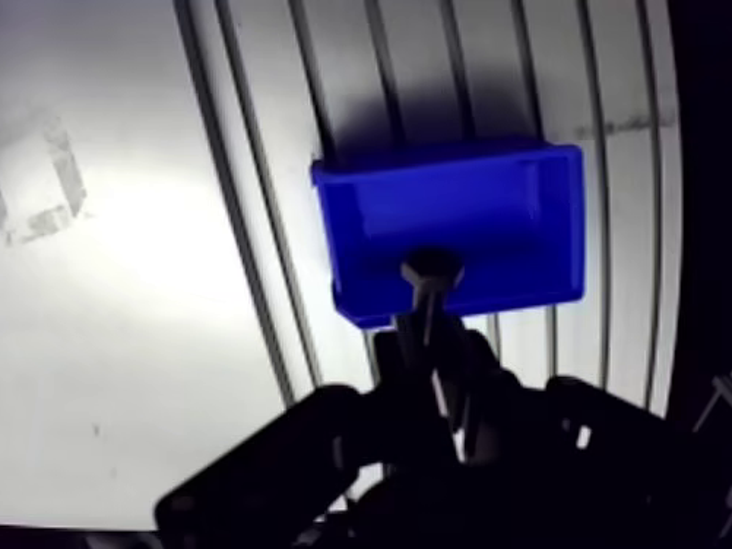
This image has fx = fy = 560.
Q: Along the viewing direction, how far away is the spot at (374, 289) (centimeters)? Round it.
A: ~39 cm.
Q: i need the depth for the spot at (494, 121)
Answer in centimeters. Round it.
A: ~38 cm.
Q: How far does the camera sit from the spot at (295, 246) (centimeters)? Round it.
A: ~41 cm.
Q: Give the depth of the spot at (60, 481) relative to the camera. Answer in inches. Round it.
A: ~20 in.
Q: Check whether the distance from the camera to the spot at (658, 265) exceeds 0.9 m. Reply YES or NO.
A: NO.
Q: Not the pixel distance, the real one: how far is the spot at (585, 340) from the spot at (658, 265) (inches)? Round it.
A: ~4 in.
